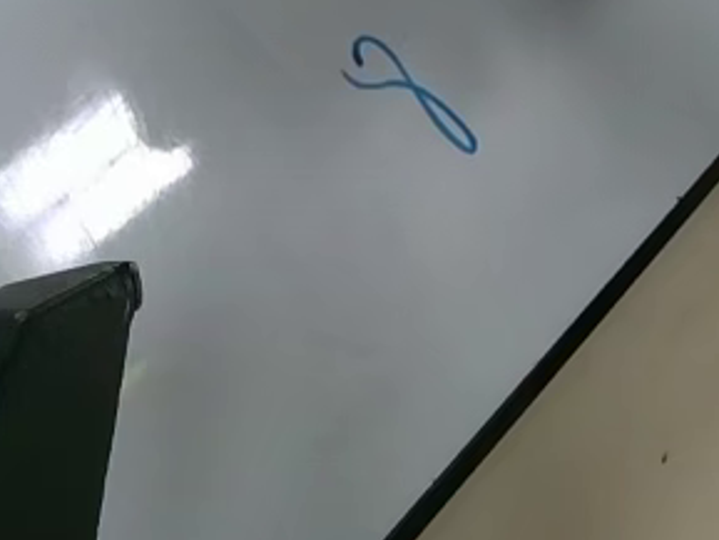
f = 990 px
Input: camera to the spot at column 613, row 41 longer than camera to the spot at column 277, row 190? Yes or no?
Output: yes
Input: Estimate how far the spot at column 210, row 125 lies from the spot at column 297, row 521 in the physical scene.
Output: 76 millimeters
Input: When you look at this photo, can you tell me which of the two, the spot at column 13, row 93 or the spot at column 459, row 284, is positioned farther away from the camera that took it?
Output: the spot at column 459, row 284
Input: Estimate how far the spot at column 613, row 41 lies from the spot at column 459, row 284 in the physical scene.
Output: 81 millimeters
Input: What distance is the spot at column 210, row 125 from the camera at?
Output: 190 millimeters
